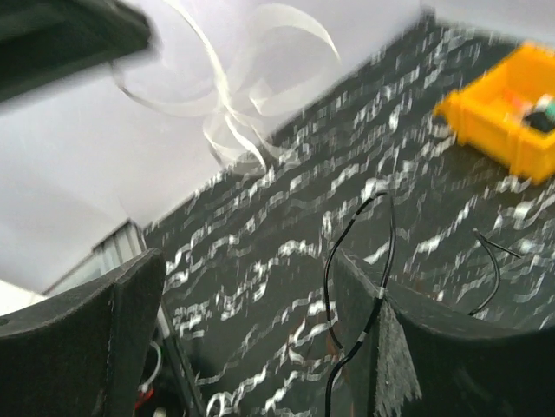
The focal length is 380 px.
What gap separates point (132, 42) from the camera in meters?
0.15

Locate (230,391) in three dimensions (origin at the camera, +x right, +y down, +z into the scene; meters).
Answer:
(-0.059, 0.226, 0.459)

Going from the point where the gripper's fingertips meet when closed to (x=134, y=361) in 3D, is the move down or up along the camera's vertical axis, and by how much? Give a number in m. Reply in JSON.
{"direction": "down", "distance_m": 0.028}

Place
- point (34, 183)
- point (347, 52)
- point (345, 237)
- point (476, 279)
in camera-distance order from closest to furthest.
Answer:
point (476, 279) → point (345, 237) → point (34, 183) → point (347, 52)

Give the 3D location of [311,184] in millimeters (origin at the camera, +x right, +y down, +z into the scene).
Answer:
(55, -38, 611)

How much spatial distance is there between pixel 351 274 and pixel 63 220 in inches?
27.51

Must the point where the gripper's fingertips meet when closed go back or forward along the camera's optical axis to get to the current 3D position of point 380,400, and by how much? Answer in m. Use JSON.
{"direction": "back", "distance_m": 0.057}

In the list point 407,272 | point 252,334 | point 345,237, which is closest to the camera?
point 407,272

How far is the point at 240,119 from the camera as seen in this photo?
2.411ft

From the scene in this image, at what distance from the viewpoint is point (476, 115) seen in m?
0.47

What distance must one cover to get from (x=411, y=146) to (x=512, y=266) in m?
0.23

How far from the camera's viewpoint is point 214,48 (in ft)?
2.09

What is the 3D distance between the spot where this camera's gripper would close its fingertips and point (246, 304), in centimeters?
39.5

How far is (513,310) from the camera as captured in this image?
38.9 cm

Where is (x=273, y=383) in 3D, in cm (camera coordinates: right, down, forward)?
(-0.5, 20.8, 44.4)

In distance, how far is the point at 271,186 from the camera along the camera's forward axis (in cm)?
64.7

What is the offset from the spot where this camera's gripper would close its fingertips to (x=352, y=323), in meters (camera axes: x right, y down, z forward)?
(0.036, 0.017, -0.032)

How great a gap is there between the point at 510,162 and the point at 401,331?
1.574 feet

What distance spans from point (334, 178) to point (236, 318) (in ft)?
0.85

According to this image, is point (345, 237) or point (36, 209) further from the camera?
point (36, 209)

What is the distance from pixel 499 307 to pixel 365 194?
228 mm

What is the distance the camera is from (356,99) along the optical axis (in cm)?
69.3

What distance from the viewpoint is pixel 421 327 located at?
6.9 cm

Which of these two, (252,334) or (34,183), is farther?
(34,183)

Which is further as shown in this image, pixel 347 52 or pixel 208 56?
pixel 347 52

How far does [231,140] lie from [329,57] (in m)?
0.26

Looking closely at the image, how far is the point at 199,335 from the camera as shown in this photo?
526 mm
